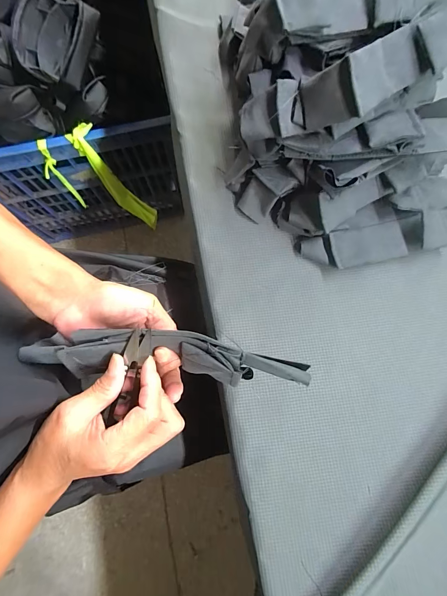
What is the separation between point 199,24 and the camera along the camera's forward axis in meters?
0.438

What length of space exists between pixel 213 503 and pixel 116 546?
342 millimetres

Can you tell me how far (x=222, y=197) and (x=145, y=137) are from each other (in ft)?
1.752

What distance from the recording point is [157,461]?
42.2 centimetres

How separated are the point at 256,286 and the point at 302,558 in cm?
28.9

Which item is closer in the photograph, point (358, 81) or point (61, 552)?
point (358, 81)

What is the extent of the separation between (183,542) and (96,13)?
59.56 inches

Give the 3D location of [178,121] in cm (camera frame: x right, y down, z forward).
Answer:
(-6.2, -24.1, 40.5)

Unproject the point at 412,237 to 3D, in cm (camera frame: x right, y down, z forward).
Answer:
(22.9, -7.4, 36.1)

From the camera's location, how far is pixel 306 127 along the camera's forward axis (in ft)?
0.944

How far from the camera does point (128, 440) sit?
199mm

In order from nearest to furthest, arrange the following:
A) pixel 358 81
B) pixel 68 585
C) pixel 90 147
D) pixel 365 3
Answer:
pixel 358 81
pixel 365 3
pixel 90 147
pixel 68 585

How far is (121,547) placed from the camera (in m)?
0.991

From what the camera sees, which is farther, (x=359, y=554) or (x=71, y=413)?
(x=359, y=554)

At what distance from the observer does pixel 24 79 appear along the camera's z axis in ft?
2.295

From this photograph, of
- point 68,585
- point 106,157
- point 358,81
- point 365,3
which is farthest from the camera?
point 68,585

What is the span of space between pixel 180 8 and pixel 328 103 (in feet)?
1.200

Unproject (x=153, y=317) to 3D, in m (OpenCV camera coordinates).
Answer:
(-0.059, 0.016, 0.250)

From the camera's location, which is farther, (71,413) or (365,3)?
(365,3)

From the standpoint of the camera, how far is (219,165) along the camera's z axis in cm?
38.9

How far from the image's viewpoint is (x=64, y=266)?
0.249 m

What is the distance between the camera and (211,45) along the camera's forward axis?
42.3 cm
